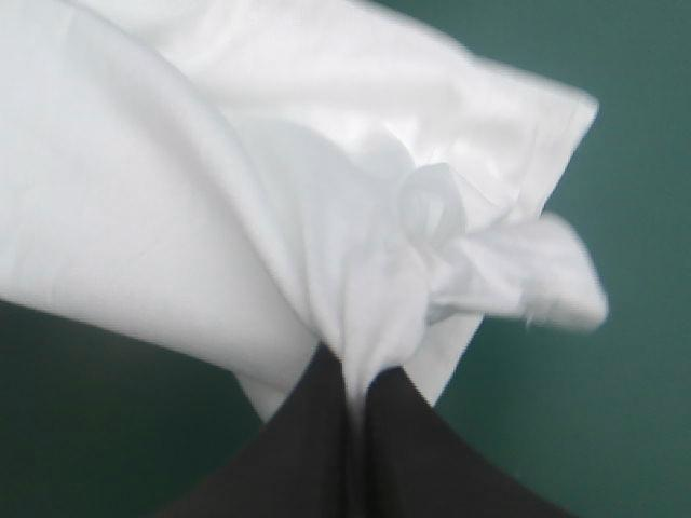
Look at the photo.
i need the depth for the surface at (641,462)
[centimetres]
24.1 centimetres

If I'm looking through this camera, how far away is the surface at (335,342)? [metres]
0.113 metres

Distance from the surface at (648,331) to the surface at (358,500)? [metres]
0.197 metres

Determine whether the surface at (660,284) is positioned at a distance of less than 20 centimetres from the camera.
no

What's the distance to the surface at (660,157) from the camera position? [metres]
0.253 metres

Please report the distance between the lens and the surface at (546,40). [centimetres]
26.7 centimetres

